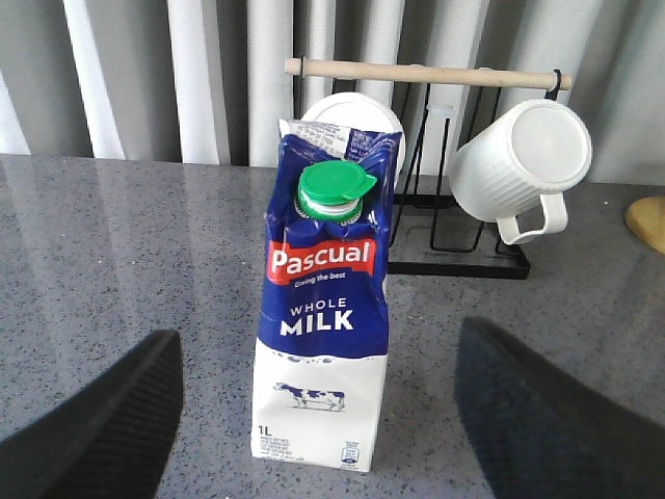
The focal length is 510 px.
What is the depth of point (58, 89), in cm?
60.0
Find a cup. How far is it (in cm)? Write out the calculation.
Pixel: (532, 155)
Endpoints: (475, 217), (587, 130)
Span in the image = sqrt((587 - 475)**2 + (217 - 130)**2) = 142 px
Real span ~ 11.3 cm
Distance = focal length * real span / span in the image = 510 * 11.3 / 142 = 40.6 cm
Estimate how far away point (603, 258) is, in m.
0.524
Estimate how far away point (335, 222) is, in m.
0.224
